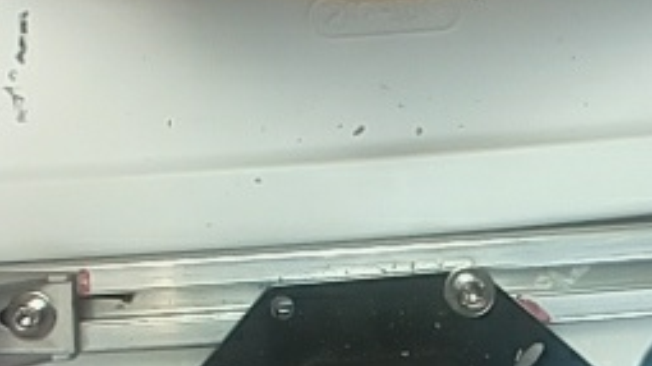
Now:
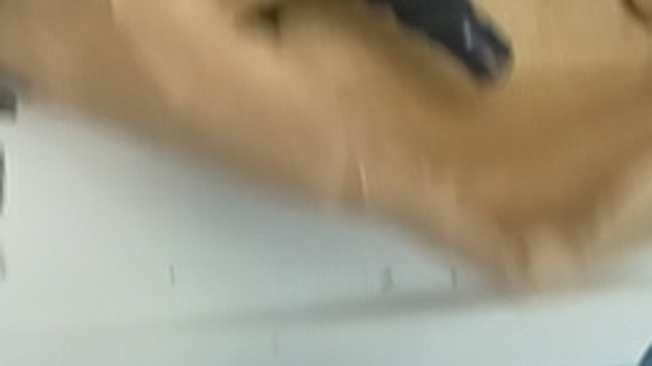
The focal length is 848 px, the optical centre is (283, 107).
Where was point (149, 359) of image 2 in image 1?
[146, 198]
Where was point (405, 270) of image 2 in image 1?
[372, 120]
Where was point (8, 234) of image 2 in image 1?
[28, 82]
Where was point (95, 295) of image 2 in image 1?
[101, 140]
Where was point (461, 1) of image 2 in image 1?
out of view
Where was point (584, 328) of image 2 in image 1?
[531, 176]
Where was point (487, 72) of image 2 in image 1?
out of view
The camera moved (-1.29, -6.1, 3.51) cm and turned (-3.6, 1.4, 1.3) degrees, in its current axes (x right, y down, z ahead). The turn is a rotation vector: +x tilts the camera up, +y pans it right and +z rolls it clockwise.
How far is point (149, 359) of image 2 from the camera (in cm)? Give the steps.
Match in image 1: (146, 198)
Lens distortion: small
Without the rotation = (146, 198) rotated by (3.6, -1.4, -1.3) degrees = (127, 148)
Shift in y = 148 - 359 = -211 px
Pixels from centre = 148 - 107 = 41 px
Depth = (focal length * move down - pixels from centre * move ahead) / shift = (848 * (-6.1) - 41 * 3.51) / (-211) = (-5172.8 - 143.91) / (-211) = -5316.71 / (-211) = 25.2 cm
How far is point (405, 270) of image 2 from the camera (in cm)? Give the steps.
Match in image 1: (372, 120)
Lens distortion: small
Without the rotation = (372, 120) rotated by (3.6, -1.4, -1.3) degrees = (351, 65)
Shift in y = 65 - 270 = -205 px
Pixels from centre = 65 - 107 = -42 px
Depth = (focal length * move down - pixels from centre * move ahead) / shift = (848 * (-6.1) - (-42) * 3.51) / (-205) = (-5172.8 - (-147.42)) / (-205) = -5025.38 / (-205) = 24.5 cm
